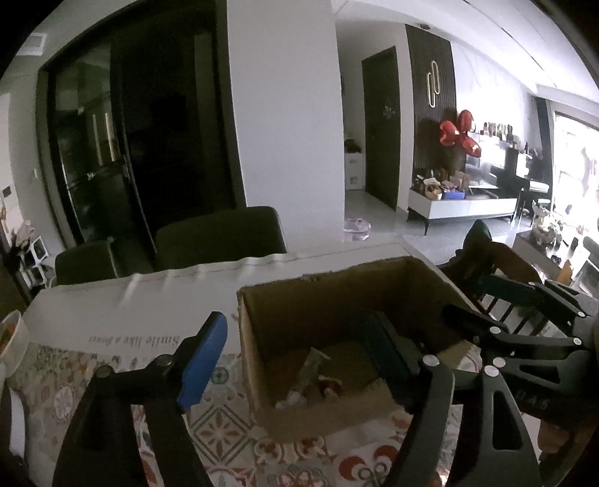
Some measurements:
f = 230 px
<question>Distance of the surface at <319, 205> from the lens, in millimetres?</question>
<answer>1373</answer>
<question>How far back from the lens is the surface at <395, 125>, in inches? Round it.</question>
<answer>88</answer>
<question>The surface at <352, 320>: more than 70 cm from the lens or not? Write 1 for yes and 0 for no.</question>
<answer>0</answer>
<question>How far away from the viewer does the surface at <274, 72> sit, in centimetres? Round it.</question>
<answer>92</answer>
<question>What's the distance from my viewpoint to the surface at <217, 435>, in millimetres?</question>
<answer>221</answer>
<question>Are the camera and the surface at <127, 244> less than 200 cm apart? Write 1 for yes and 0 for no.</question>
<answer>1</answer>
